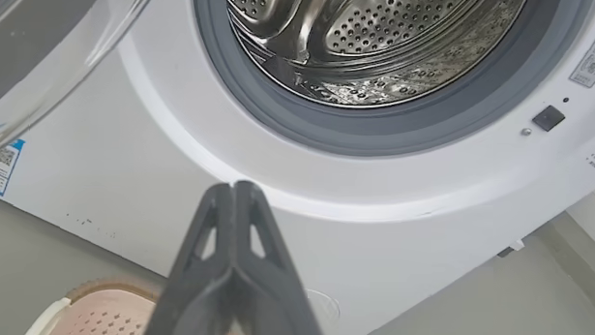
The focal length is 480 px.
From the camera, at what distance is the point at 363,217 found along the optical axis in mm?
560

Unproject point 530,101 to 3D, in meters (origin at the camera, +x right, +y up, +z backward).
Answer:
(0.223, 0.064, -0.485)

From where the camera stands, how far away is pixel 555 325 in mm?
1331

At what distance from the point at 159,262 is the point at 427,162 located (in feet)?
1.19

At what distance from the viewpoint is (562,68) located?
18.15 inches

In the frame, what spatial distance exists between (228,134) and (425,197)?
0.23 meters

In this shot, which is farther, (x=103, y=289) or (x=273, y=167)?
(x=273, y=167)

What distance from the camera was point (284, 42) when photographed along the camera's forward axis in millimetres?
855

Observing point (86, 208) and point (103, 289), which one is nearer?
point (103, 289)

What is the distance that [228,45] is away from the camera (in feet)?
1.49

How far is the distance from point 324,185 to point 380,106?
108 millimetres

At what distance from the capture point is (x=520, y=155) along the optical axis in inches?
20.45

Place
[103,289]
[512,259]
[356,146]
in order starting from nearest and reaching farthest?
[103,289], [356,146], [512,259]

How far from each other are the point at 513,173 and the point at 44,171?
0.52 metres

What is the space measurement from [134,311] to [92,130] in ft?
0.65

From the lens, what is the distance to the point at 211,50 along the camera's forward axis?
45.5cm

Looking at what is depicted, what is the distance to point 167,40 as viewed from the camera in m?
0.45

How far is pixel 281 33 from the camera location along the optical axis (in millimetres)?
845

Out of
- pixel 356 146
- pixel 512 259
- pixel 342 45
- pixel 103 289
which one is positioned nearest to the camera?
pixel 103 289

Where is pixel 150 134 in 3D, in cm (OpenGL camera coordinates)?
(-15.6, 3.6, -49.1)

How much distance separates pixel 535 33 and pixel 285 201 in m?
0.29

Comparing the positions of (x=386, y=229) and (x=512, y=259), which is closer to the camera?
(x=386, y=229)

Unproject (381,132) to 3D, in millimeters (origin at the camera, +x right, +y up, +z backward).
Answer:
(87, 38, -515)
